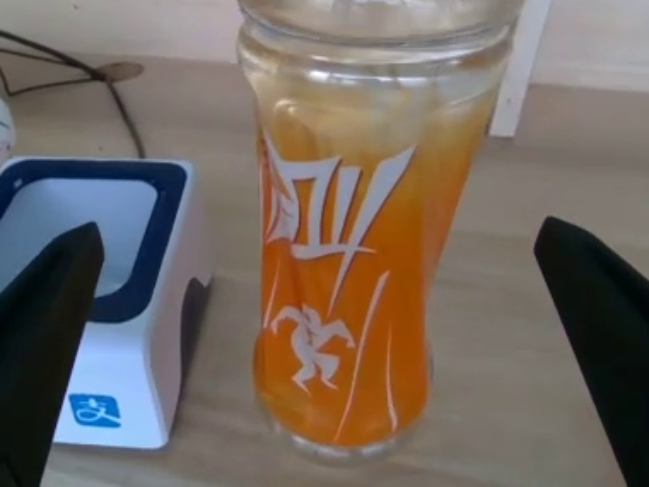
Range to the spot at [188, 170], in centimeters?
approx. 24.6 centimeters
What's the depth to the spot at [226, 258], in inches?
approx. 11.8 inches
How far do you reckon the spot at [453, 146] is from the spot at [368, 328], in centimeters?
approx. 6.0 centimeters
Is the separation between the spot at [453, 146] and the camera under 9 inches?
yes
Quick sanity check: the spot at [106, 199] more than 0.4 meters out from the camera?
no
